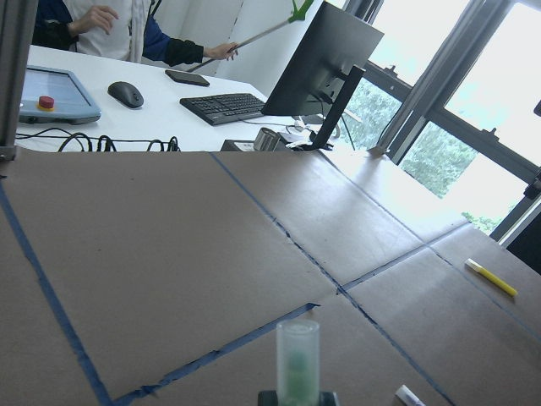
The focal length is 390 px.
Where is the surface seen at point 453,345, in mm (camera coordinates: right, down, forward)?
(305, 234, 655)

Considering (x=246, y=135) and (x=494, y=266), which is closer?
(x=494, y=266)

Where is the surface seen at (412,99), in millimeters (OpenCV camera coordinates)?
(476, -355, 1319)

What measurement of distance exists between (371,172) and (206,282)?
819 millimetres

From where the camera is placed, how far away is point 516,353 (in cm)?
72.5

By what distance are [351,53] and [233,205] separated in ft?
2.51

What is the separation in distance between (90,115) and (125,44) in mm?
828

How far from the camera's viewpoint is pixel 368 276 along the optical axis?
714 millimetres

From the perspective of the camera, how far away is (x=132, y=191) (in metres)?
0.61

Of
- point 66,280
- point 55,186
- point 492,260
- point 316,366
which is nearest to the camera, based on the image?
point 316,366

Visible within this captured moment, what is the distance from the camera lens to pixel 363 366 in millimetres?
522

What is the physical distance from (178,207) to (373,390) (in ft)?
1.25

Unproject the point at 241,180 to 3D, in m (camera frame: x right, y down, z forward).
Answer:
(-0.060, -0.050, 0.793)

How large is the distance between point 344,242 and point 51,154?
0.53m

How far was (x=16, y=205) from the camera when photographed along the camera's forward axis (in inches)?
18.93

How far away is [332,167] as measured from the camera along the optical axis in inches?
43.06

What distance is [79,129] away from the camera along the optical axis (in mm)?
869

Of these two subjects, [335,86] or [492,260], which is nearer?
[492,260]

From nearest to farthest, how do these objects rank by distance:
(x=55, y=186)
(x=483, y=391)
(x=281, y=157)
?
(x=55, y=186) → (x=483, y=391) → (x=281, y=157)

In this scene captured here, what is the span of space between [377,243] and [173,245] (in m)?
0.46

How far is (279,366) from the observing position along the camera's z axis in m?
0.18

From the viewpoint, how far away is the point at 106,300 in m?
0.43

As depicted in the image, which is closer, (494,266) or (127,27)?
(494,266)
